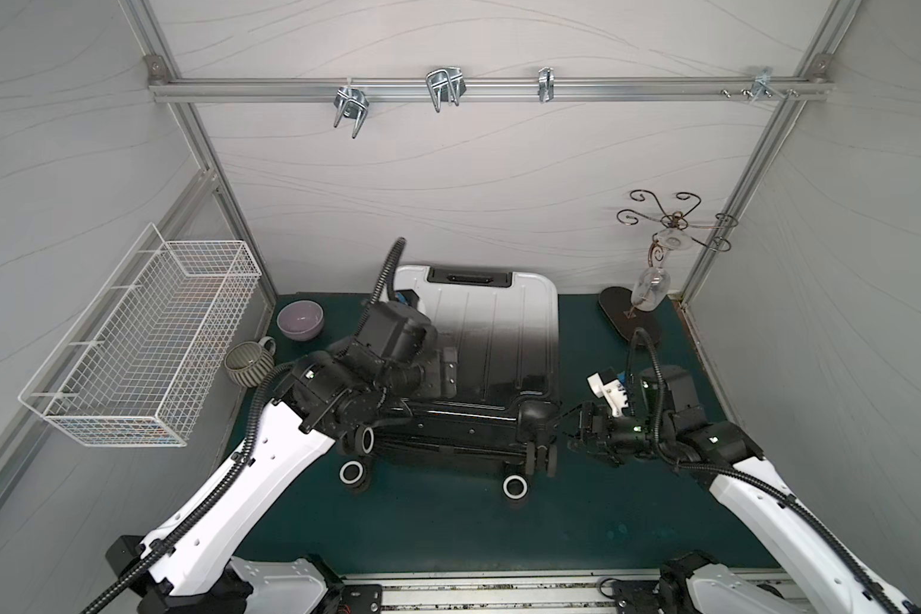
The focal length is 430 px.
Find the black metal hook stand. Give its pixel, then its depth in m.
(634, 325), 1.168 m
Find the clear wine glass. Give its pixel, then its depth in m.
(652, 287), 1.003 m
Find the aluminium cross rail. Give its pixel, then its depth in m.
(160, 90), 0.788 m
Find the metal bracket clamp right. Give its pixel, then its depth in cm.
(763, 84), 78.3 cm
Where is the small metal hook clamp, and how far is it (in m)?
(546, 90), 0.796 m
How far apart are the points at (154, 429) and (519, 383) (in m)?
0.553
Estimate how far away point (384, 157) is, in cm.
94.3
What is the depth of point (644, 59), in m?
0.818
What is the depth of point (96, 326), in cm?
64.1
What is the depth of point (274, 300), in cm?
123.8
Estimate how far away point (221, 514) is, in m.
0.392
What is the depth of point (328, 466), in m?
0.447
